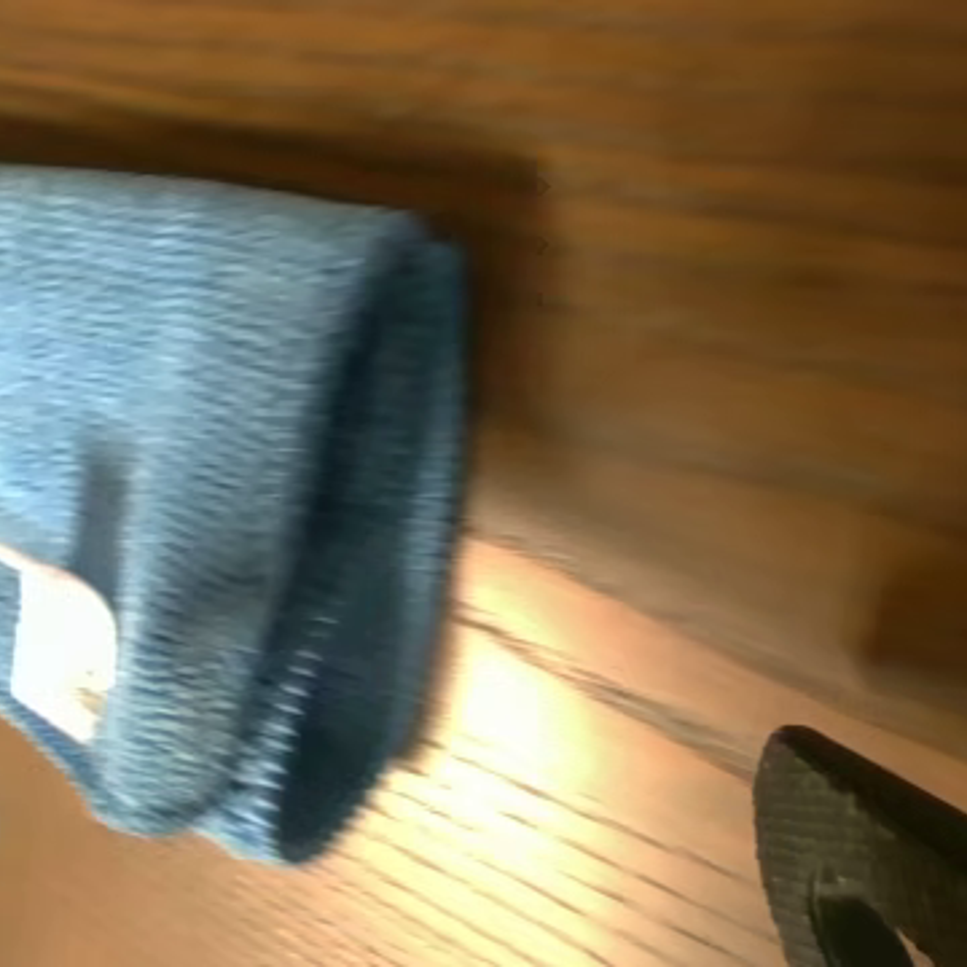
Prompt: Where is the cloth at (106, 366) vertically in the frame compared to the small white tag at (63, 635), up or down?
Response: up

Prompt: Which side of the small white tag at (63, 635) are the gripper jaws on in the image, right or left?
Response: right

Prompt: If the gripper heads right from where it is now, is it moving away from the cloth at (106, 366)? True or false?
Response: true

